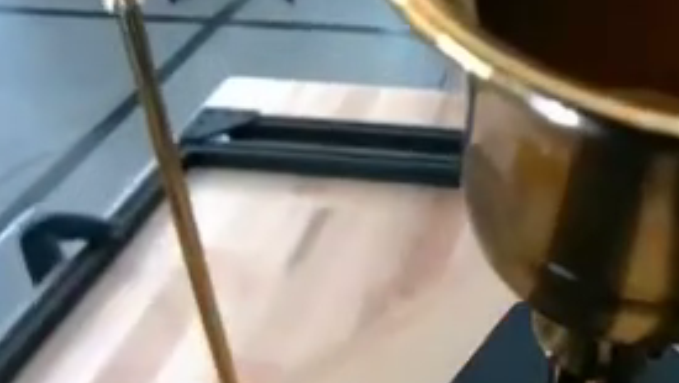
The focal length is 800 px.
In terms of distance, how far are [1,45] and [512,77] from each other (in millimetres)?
3610

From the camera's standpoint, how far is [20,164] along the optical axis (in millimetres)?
2628

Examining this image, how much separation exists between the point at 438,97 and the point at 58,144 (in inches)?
82.14

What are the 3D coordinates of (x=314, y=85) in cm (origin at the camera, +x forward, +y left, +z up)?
(92.0, 2.3, 11.9)

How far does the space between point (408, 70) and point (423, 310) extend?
234.4 centimetres

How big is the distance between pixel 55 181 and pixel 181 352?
6.728ft

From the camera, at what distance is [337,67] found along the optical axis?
2956 millimetres

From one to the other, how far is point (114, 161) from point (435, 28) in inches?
102.86

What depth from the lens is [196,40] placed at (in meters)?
3.28

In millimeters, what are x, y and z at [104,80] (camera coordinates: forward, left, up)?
(3051, 808, 394)

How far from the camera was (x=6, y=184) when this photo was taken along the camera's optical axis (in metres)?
2.54

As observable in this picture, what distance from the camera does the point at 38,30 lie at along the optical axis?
3.48 metres

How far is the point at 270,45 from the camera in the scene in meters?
3.17

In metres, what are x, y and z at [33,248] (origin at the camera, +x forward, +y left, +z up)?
(0.698, 0.239, -0.046)

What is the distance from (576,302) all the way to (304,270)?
0.59 m

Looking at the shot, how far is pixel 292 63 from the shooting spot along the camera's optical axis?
303.1 cm

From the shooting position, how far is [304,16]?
11.181ft

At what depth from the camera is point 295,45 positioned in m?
3.16
